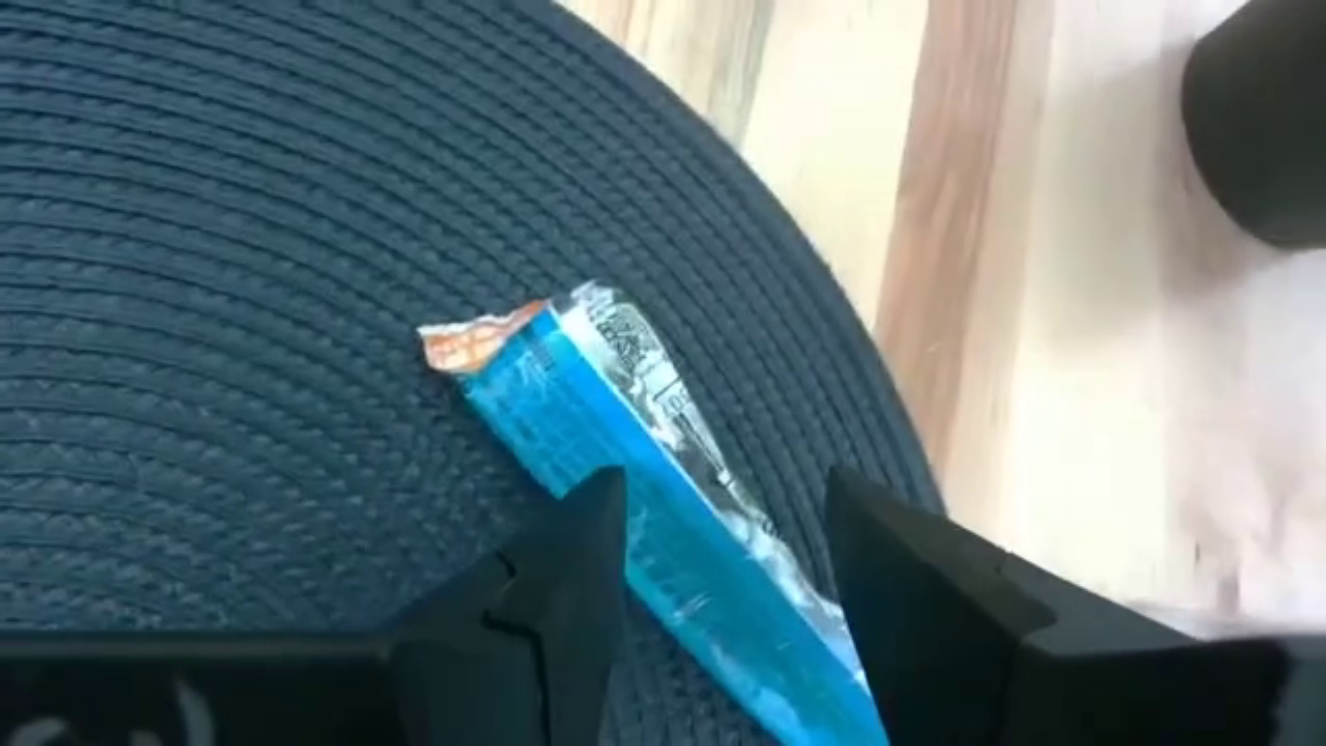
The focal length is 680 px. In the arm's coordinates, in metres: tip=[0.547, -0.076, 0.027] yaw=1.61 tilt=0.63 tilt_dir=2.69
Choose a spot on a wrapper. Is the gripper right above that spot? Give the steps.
Wrapper: at (564, 371)
Where the gripper would land: (700, 493)
Error right in the picture ≈ -0.025 m
Error up in the picture ≈ 0.020 m
Picture right, in the arm's axes = (cos(yaw), sin(yaw)) = (cos(1.61), sin(1.61)) = (-0.039, 0.999)
Picture up, in the arm's axes = (-sin(yaw), cos(yaw)) = (-0.999, -0.039)
Move = error right × picture right + error up × picture up = -0.025 × (-0.039, 0.999) + 0.020 × (-0.999, -0.039) = (-0.019, -0.026) m
Target = tip + move = (0.547, -0.076) + (-0.019, -0.026) = (0.528, -0.102) m
Length of the move = √((-0.019)² + (-0.026)²) = 0.032 m
Lined up (within 0.02 m)? 0.032 ≥ 0.02, so no
